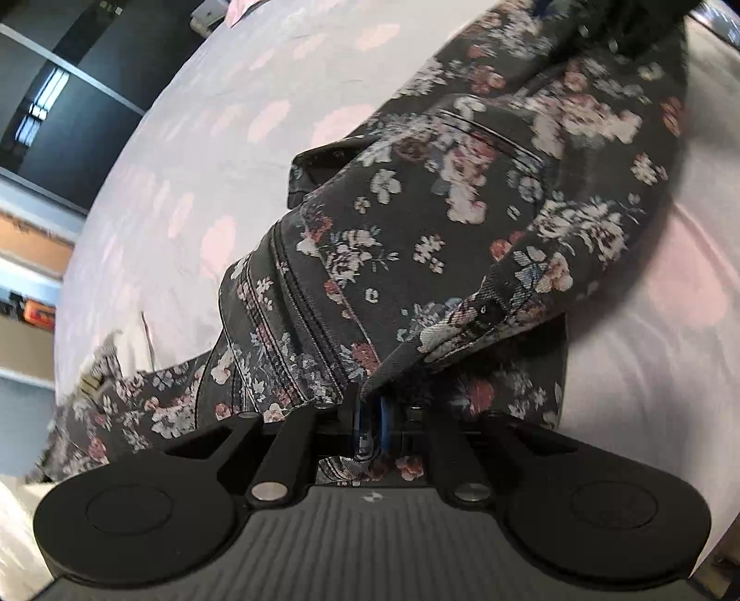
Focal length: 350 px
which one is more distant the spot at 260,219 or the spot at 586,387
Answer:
the spot at 260,219
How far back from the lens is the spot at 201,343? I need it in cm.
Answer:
29.1 cm
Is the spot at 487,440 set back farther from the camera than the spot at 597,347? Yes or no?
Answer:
no
